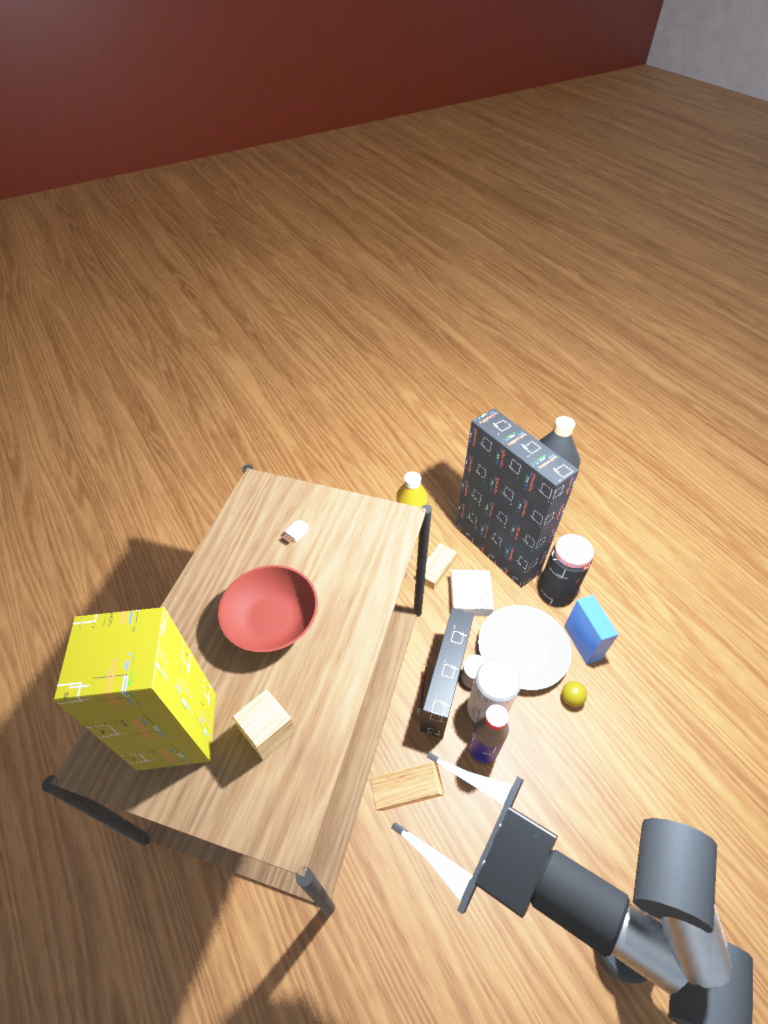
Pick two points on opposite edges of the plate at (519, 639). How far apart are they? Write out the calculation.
Real size ≈ 15.4 cm
Edges: (490, 615), (563, 675)
Size in the image = √((563 - 490)² + (675 - 615)²) = 94 px
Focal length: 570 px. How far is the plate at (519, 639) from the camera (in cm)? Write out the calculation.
Depth = focal length · real size / size in the image = 570 · 15.4 / 94 = 93.4 cm
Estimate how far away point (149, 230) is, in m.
2.024
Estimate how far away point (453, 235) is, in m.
1.992
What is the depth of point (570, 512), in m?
1.201
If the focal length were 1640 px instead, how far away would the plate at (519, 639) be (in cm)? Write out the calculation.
Depth = focal length · real size / size in the image = 1640 · 15.4 / 94 = 268.7 cm
